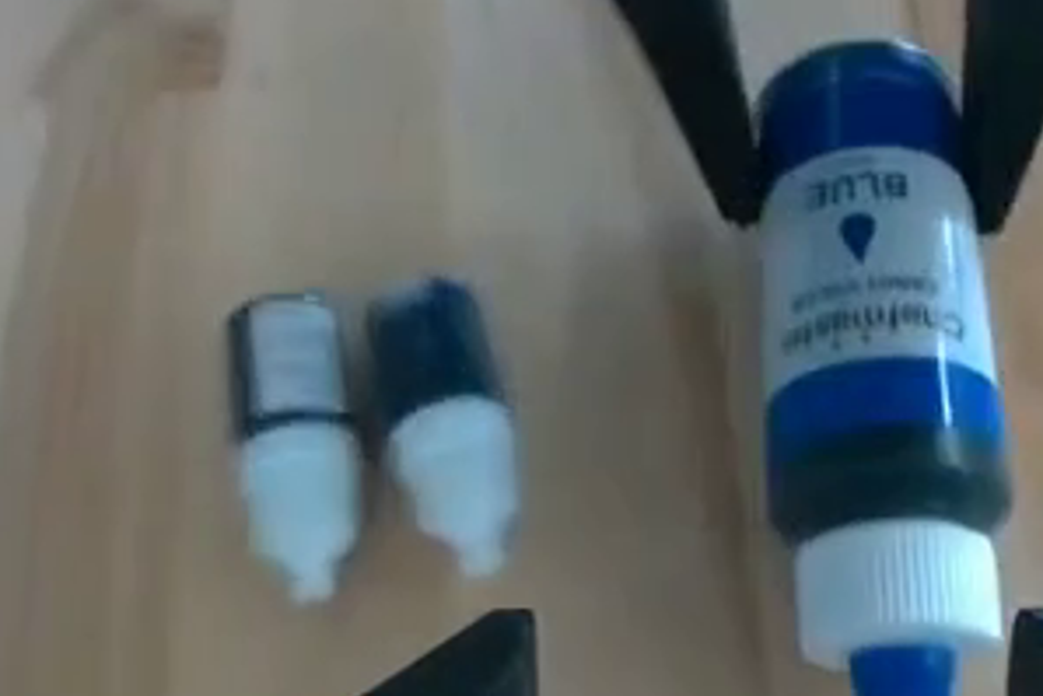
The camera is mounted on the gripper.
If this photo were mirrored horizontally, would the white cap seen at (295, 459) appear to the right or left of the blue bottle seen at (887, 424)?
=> right
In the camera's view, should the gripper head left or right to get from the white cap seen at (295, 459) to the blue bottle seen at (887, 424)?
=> right
